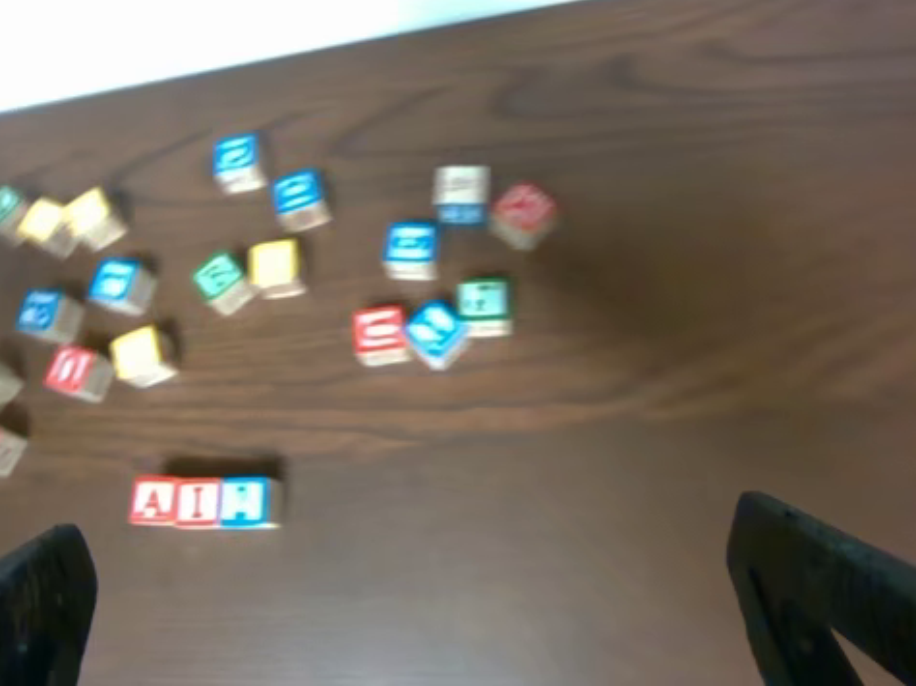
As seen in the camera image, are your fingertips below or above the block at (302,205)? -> Below.
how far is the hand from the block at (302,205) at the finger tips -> 39.1 cm.
